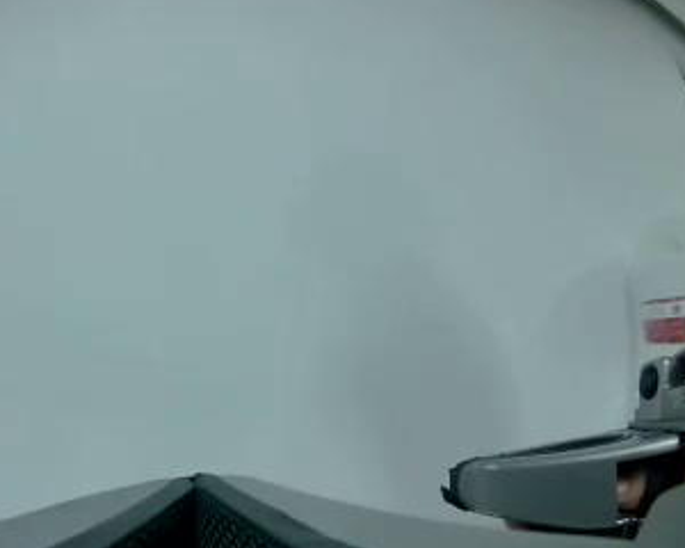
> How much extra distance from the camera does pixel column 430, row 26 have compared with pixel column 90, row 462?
Depth difference is 18.2 in.
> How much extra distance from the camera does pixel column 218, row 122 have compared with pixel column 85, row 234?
Depth difference is 5.3 in.
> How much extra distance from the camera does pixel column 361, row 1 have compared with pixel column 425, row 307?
Depth difference is 5.6 in.
